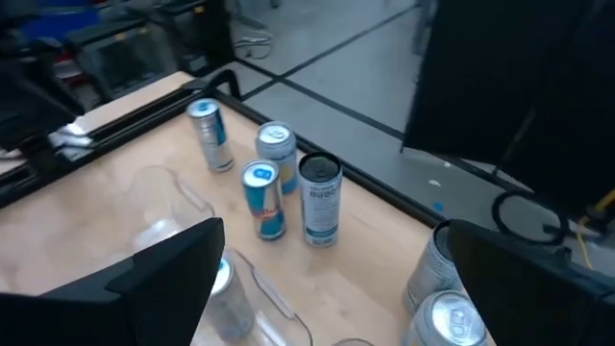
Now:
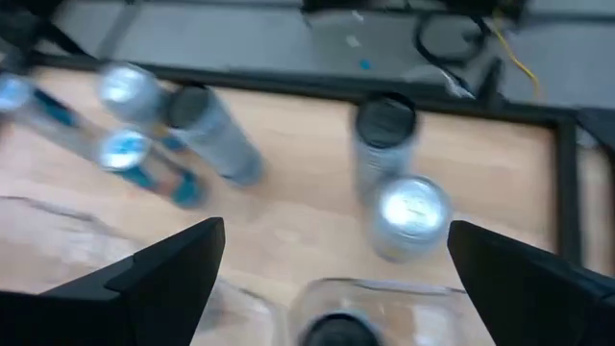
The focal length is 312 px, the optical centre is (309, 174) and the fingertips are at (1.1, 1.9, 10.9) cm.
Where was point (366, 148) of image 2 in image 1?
[438, 255]
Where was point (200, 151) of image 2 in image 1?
[306, 201]
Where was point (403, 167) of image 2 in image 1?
[459, 287]
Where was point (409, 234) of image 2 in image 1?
[449, 341]
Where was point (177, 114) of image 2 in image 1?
[306, 169]
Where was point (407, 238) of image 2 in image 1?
[446, 342]
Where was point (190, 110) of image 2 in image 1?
[320, 170]
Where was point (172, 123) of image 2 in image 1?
[302, 173]
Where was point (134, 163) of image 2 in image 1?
[260, 186]
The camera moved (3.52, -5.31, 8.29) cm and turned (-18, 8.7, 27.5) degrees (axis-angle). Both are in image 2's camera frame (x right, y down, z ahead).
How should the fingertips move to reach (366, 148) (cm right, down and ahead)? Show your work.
In image 1: (438, 255)
Lens distortion: small
With the camera's turn undone = (438, 255) rotated by (18, -8.7, -27.5) degrees = (385, 103)
Parallax in y = 103 - 148 = -45 px
Pixels from centre = 103 - 174 = -71 px
Depth = (focal length * move down - pixels from centre * move ahead) / parallax = (312 * (-5.31) - (-71) * 8.29) / (-45) = (-1656.72 - (-588.59)) / (-45) = -1068.13 / (-45) = 23.7 cm
Right of the camera = (x - centre x) * depth / focal length = (366 - 309) * 23.7 / 312 = 4.3 cm
Down from the camera = (y - centre y) * depth / focal length = (148 - 174) * 23.7 / 312 = -2.0 cm
Offset = (right, down, depth) - fingertips = (4.3, -2.0, 23.7) - (1.1, 1.9, 10.9) = (3.2, -3.9, 12.8) cm
Between the fingers? no
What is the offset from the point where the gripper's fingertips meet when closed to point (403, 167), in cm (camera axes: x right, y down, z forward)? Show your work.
In image 1: (459, 287)
Lens distortion: small
With the camera's turn undone = (459, 287) rotated by (18, -8.7, -27.5) degrees = (412, 121)
Parallax in y = 121 - 167 = -46 px
Pixels from centre = 121 - 174 = -53 px
Depth = (focal length * move down - pixels from centre * move ahead) / parallax = (312 * (-5.31) - (-53) * 8.29) / (-46) = (-1656.72 - (-439.37)) / (-46) = -1217.35 / (-46) = 26.5 cm
Right of the camera = (x - centre x) * depth / focal length = (403 - 309) * 26.5 / 312 = 8.0 cm
Down from the camera = (y - centre y) * depth / focal length = (167 - 174) * 26.5 / 312 = -0.6 cm
Offset = (right, down, depth) - fingertips = (8.0, -0.6, 26.5) - (1.1, 1.9, 10.9) = (6.9, -2.5, 15.6) cm
Between the fingers? no
